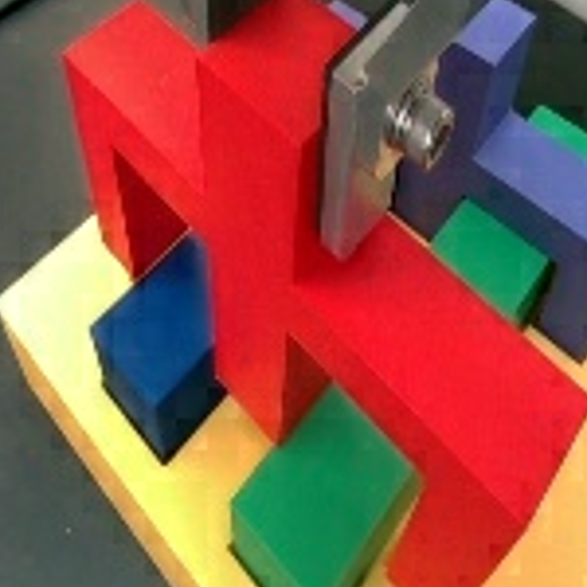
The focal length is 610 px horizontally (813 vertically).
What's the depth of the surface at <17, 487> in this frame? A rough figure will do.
27 cm
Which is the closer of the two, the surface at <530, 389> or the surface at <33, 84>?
The surface at <530, 389>
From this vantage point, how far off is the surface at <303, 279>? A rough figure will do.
15 cm
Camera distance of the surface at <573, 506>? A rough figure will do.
22 cm
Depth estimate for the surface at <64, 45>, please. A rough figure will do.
43 cm
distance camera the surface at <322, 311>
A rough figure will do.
15 cm
